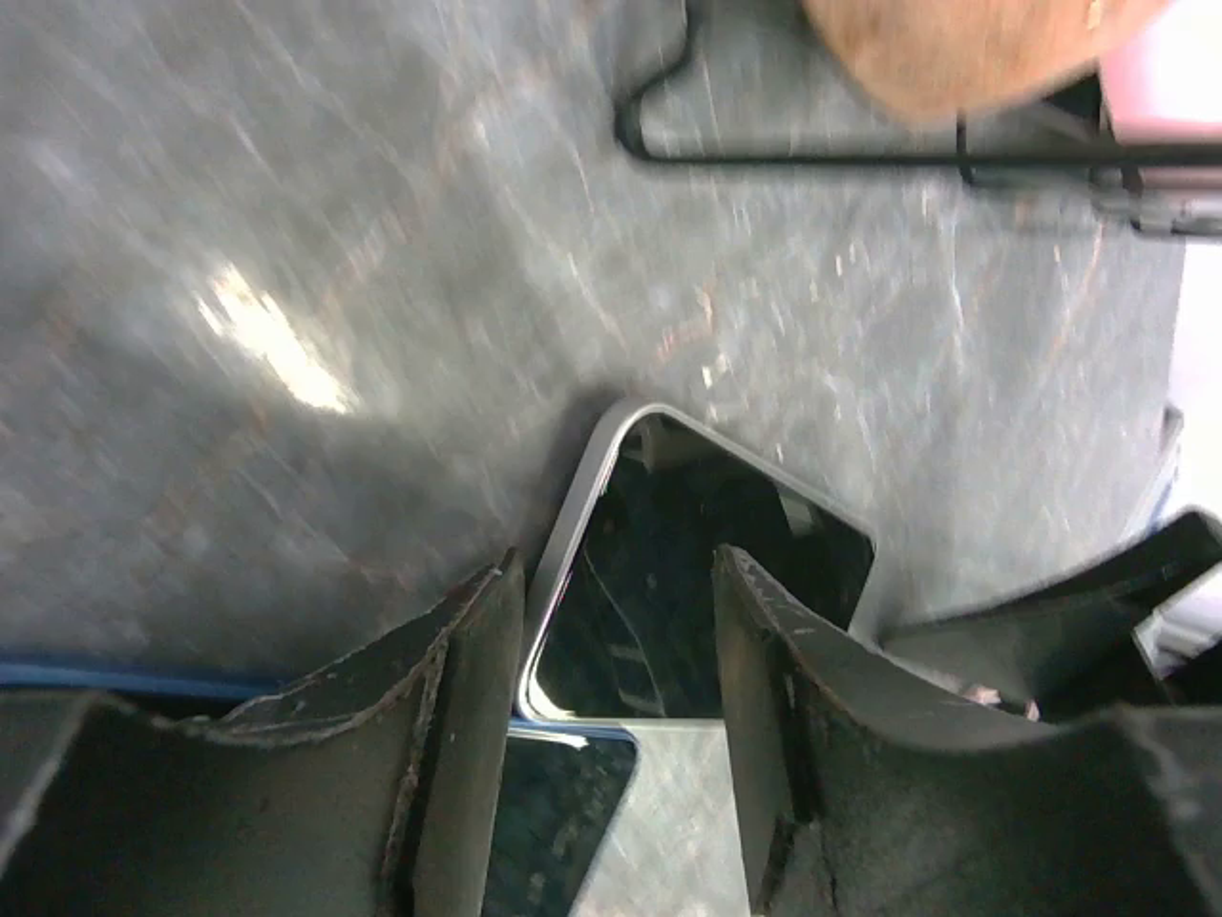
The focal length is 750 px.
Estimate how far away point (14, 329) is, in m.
0.089
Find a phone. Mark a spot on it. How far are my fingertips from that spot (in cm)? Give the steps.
Where the fingertips would meet: pixel (613, 556), depth ≈ 14.9 cm
Phone: pixel (621, 650), depth ≈ 16.8 cm
Forward = object depth - fingertip depth = 16.8 - 14.9 = 1.9 cm
Right of the fingertips ≈ 0.2 cm
Down from the fingertips ≈ 2.4 cm
Total distance = √(forward² + right² + down²) = √(1.9² + 0.2² + 2.4²) = 3.1 cm
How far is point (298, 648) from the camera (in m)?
0.125
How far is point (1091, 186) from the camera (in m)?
0.343
